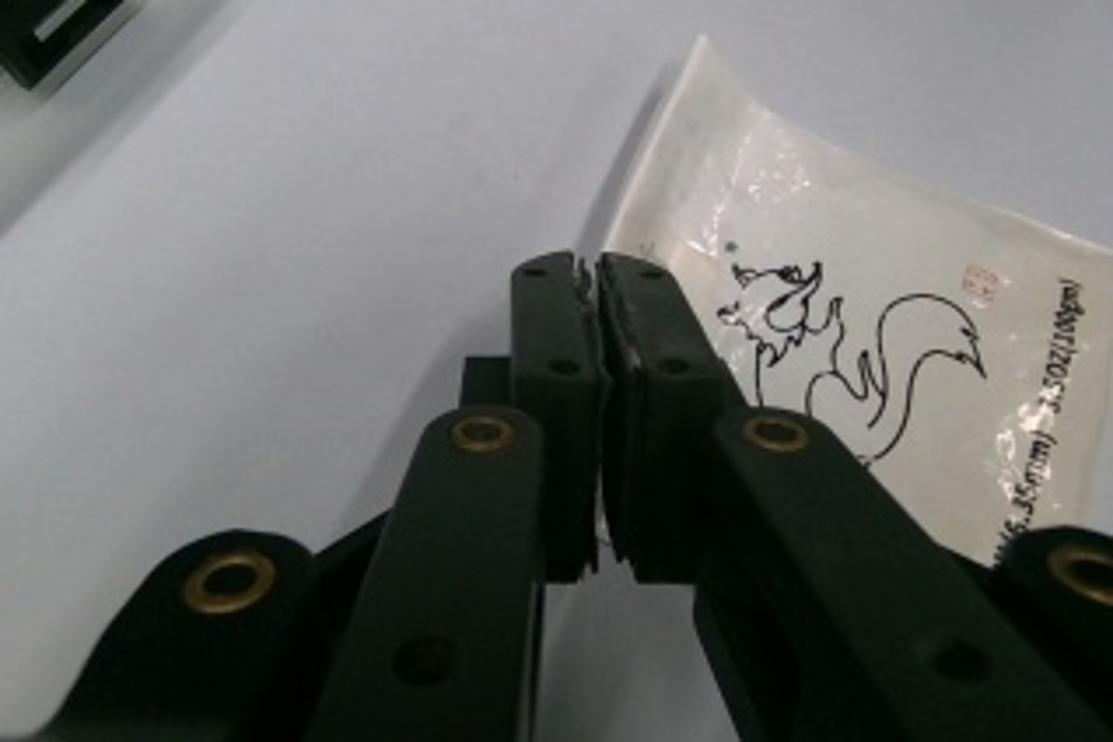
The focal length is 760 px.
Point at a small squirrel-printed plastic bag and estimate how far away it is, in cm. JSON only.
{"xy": [911, 316], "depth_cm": 12.2}
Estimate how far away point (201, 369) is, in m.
0.108
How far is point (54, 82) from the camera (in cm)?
12.4
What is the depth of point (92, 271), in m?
0.112
